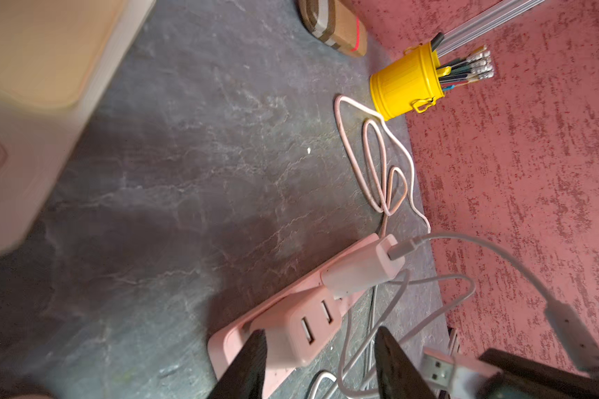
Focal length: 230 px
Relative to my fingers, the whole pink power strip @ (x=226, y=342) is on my left.
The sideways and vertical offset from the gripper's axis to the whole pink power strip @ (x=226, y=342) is 55 mm to the left and 41 mm down.
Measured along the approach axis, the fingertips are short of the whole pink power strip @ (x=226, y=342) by 27 mm.
